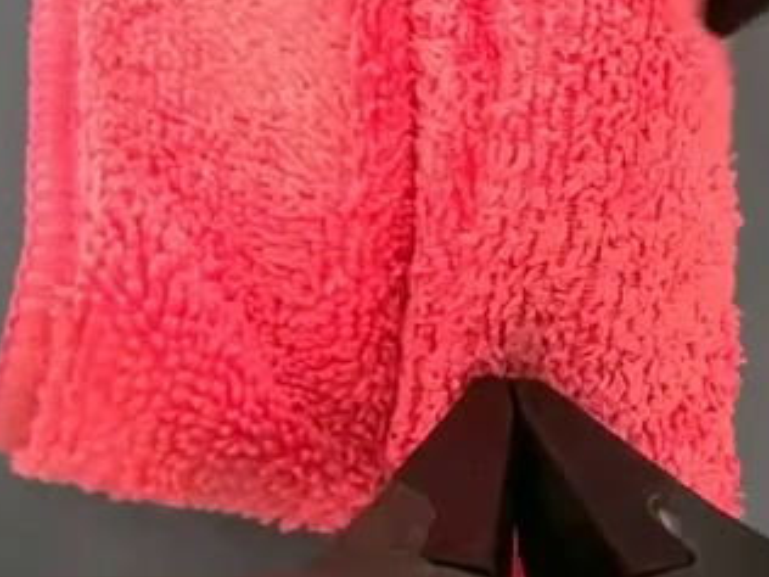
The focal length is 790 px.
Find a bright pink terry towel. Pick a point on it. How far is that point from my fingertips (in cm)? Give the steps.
Where the fingertips would meet: at (508, 421), depth ≈ 11.0 cm
Bright pink terry towel: at (383, 188), depth ≈ 10.8 cm
Forward = object depth - fingertip depth = 10.8 - 11.0 = -0.2 cm
Right of the fingertips ≈ -1.7 cm
Down from the fingertips ≈ -3.2 cm
Distance = √(forward² + right² + down²) = √((-0.2)² + (-1.7)² + (-3.2)²) = 3.6 cm
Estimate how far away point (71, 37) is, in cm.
10.2
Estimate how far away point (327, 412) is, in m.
0.104
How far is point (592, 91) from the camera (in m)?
0.110
